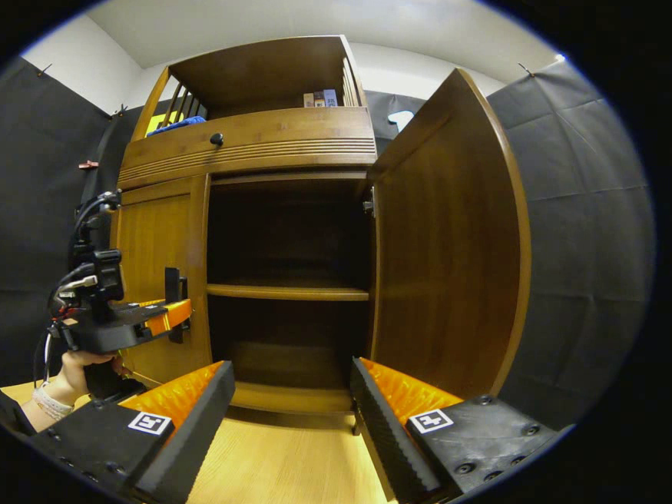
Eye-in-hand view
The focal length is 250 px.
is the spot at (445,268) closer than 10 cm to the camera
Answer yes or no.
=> No
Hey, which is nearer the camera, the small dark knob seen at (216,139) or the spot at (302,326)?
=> The small dark knob seen at (216,139)
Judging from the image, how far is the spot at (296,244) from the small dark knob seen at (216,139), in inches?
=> 17.6 in
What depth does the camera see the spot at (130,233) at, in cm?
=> 37.3 cm
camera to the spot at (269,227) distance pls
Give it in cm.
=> 75.0 cm
